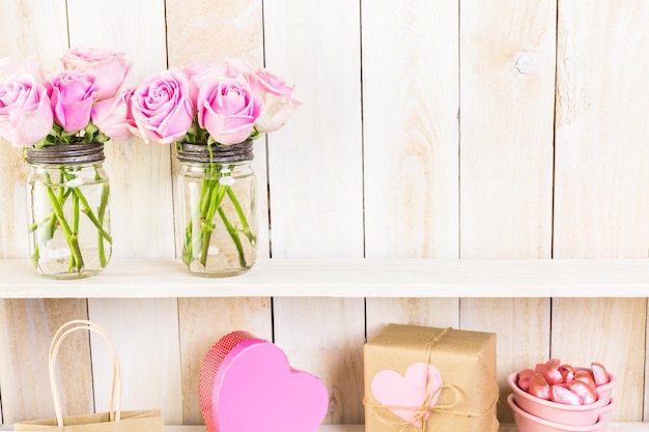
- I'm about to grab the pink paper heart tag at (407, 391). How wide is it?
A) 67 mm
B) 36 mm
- A)
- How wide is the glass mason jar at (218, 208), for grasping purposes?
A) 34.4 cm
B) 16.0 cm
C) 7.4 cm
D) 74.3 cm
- C)
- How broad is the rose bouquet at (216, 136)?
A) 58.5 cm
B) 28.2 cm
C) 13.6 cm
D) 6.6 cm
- C)
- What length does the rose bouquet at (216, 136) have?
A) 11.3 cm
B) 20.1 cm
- B)
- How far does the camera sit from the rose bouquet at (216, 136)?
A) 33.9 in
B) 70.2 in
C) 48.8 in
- C)
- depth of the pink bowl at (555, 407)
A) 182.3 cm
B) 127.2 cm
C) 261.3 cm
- B)
